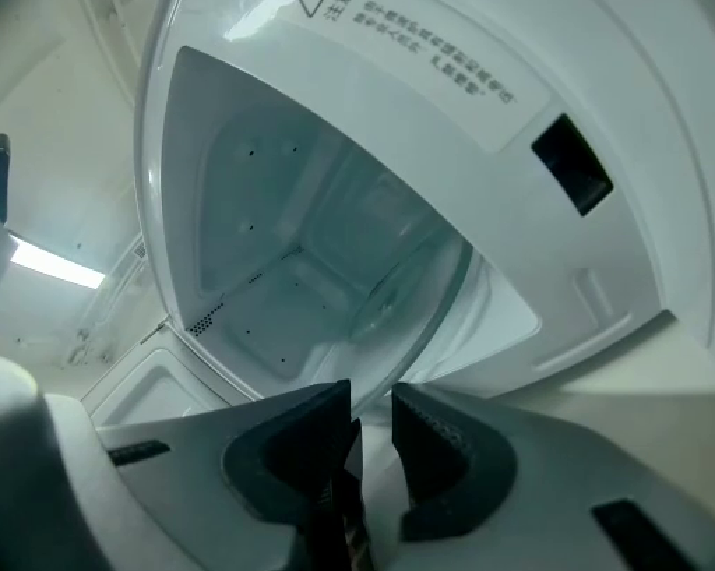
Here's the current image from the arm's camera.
Prompt: Does point (x=330, y=239) or point (x=256, y=395) sit farther from the camera?
Response: Point (x=330, y=239)

Prompt: how far past point (x=180, y=334) is the bare floor at (x=282, y=310), depth-wise
Answer in meters.
Response: About 0.117 m

Prompt: How far from the camera would you say point (x=253, y=330) is? Answer in meters.
Response: About 0.286 m

